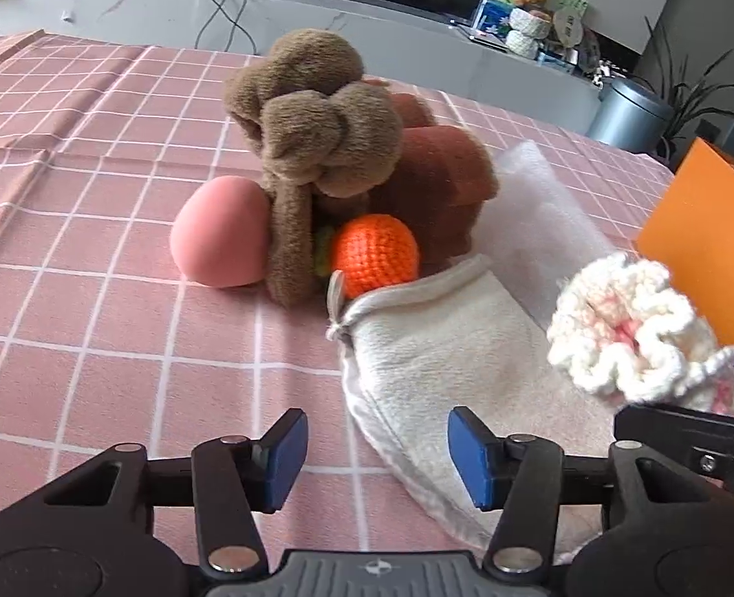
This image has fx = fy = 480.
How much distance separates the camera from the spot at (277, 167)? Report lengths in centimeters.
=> 17.6 centimeters
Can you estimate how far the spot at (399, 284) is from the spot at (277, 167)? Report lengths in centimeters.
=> 7.4 centimeters
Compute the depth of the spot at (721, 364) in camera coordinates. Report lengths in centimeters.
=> 12.0 centimeters
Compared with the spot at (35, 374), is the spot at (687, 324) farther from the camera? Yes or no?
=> No
